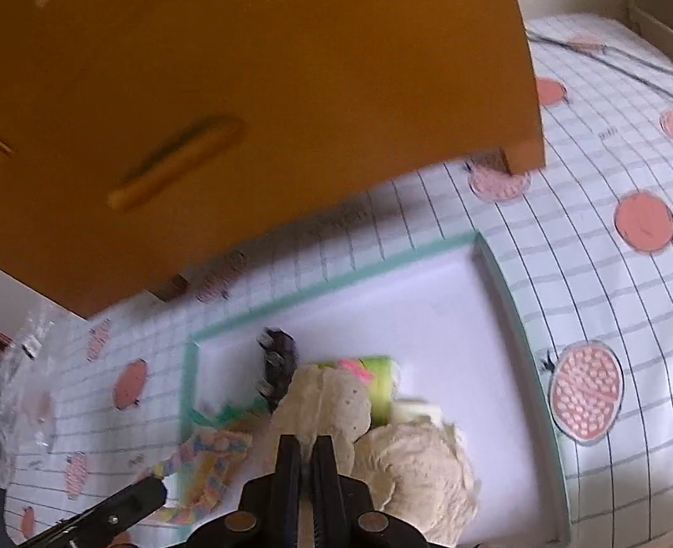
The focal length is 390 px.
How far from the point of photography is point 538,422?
214mm

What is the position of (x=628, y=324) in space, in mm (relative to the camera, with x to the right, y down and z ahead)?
(210, 24, 219)

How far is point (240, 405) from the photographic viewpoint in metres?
0.317

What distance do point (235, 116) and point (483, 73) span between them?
0.125 m

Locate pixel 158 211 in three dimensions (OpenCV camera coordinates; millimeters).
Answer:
(-112, -43, 228)

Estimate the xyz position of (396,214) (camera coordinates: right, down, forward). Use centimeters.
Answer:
(5.8, -5.8, 36.9)

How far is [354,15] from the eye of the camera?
0.143 meters

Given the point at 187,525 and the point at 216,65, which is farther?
the point at 187,525

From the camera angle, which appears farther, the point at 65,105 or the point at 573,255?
the point at 573,255

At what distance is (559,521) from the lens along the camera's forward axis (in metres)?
0.172

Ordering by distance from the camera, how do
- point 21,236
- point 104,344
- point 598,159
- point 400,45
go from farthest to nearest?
point 104,344, point 598,159, point 21,236, point 400,45

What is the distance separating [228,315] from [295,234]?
4.34 inches

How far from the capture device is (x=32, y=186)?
0.624 ft

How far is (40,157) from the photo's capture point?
0.177m

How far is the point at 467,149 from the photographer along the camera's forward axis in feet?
0.663

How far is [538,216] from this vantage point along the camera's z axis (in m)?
0.302

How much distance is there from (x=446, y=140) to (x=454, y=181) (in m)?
0.175

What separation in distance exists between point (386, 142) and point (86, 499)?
1.617 ft

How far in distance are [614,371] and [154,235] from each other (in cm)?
32.5

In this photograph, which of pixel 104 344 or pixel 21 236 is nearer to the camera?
pixel 21 236

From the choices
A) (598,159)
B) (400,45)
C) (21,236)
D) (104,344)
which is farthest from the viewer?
(104,344)

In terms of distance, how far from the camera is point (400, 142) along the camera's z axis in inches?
7.88

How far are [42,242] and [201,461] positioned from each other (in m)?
0.227
